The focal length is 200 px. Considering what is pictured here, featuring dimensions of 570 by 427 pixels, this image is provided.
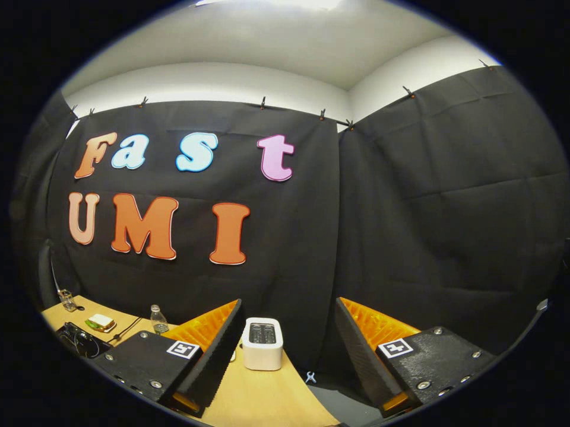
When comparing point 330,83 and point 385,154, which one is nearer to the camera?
point 385,154

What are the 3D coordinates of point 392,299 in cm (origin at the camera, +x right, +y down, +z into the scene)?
(46.1, 41.6, 64.3)

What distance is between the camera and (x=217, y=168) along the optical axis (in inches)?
35.27

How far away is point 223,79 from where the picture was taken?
1548mm

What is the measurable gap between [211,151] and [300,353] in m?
1.397

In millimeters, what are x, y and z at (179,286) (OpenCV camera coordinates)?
(-515, 396, 760)

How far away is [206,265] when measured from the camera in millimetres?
818

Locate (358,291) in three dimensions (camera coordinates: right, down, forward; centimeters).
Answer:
(36.6, 43.9, 82.2)

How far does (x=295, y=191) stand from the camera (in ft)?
3.297

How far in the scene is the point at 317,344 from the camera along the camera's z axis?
2.833ft

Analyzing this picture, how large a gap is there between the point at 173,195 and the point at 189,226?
0.191 meters

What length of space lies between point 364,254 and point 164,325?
96.5 cm

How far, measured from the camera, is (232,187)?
2.977ft

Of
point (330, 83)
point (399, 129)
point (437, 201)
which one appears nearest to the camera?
point (437, 201)

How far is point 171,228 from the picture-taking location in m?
0.788

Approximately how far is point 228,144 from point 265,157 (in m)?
0.220

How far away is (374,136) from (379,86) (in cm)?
128.0

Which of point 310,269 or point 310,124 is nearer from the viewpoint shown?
point 310,269

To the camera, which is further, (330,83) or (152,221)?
(330,83)

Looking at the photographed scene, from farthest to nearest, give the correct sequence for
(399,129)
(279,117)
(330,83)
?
(330,83) → (279,117) → (399,129)

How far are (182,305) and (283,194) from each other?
33.10 inches

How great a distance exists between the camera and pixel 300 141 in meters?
1.073

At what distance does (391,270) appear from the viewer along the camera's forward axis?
70.4 centimetres
